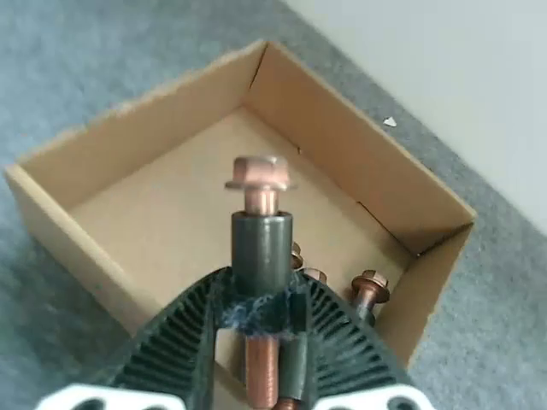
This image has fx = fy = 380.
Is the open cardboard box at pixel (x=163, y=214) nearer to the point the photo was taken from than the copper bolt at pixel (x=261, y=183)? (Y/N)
N

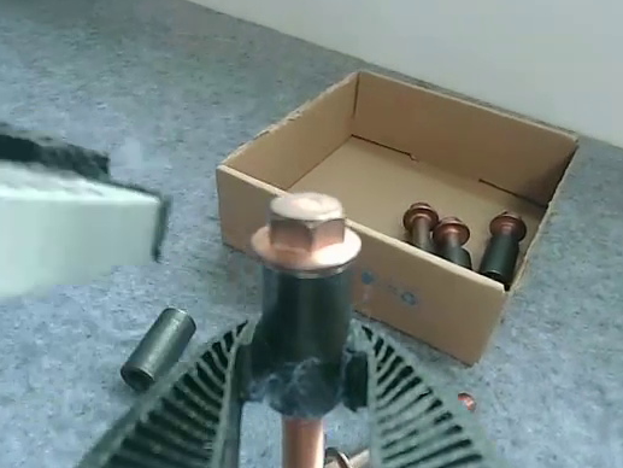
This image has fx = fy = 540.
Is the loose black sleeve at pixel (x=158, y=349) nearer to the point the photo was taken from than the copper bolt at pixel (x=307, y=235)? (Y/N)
N

